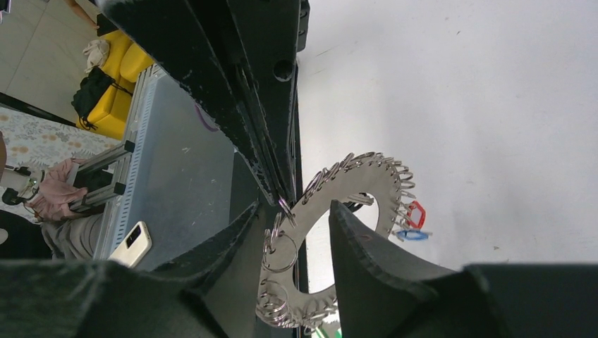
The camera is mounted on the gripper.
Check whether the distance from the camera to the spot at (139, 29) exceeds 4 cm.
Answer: yep
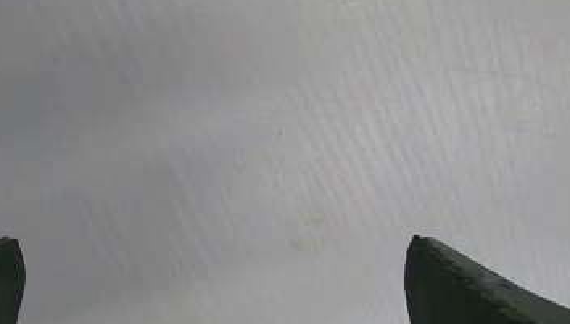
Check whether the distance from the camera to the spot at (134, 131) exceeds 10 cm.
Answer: yep
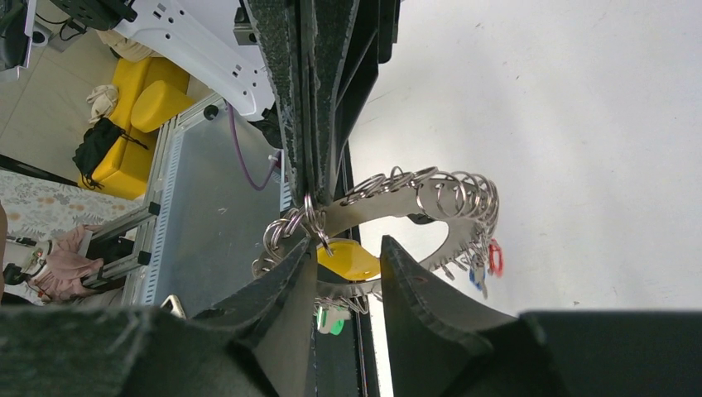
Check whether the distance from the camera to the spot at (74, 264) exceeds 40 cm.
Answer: yep
